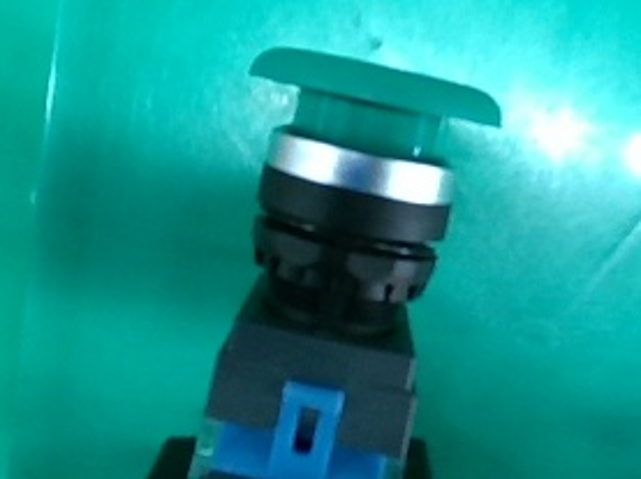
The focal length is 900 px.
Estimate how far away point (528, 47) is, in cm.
18.2
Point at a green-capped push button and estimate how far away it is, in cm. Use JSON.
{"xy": [364, 107], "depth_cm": 12.7}
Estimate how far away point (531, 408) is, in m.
0.18
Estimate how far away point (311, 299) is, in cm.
12.5
